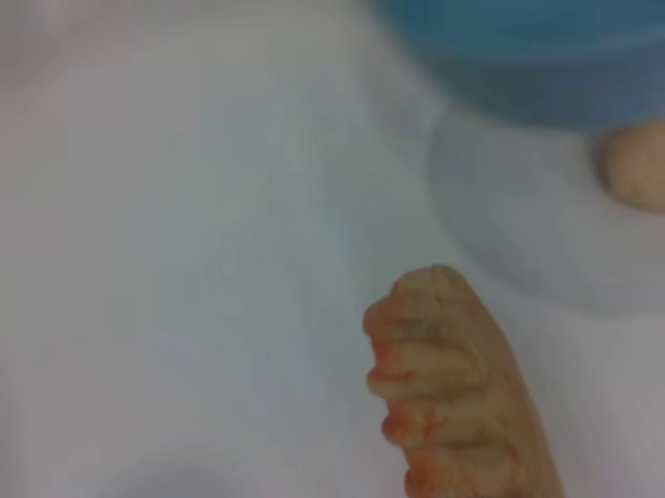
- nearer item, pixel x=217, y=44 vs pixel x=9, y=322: pixel x=9, y=322
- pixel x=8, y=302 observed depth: 28.1 cm
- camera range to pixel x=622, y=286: 27.9 cm
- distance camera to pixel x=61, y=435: 25.5 cm
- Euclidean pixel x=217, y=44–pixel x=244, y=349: 18.1 cm
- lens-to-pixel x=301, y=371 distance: 26.4 cm
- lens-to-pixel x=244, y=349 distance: 26.9 cm
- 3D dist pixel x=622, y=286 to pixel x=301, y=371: 14.5 cm
